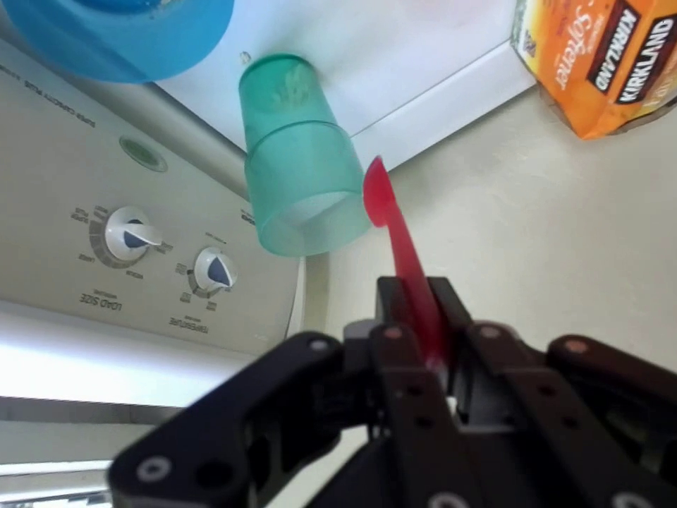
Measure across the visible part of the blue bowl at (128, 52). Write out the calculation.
Physical span: about 10.8 cm
Edges: (26, 41), (218, 41)
Span in the image = 218 - 26 = 192 px
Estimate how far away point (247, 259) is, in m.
0.51
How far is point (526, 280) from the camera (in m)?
0.55
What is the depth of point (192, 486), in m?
0.08
